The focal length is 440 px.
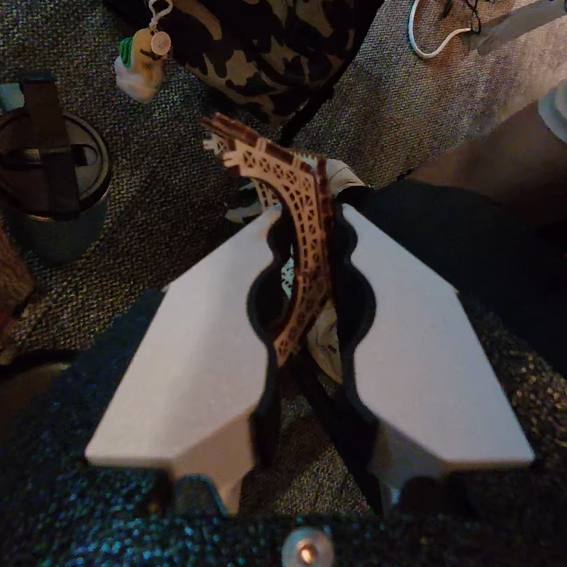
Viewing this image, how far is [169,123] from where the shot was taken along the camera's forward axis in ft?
2.370

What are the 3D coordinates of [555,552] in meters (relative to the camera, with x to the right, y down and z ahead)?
(0.033, 0.033, 0.054)

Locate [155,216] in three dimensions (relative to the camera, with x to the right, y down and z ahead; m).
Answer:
(-0.199, -0.109, 0.691)

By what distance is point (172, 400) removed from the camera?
2.96 inches

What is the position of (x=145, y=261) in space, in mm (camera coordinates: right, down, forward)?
(-207, -37, 673)

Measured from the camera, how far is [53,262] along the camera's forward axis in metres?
0.603

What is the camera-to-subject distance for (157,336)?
87 mm

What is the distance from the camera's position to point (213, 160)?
29.31 inches

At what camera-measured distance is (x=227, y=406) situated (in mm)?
73

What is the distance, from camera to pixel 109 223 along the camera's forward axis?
0.661m

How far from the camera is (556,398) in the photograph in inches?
2.83

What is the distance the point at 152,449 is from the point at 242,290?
3.9 centimetres

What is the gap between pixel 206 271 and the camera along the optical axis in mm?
104
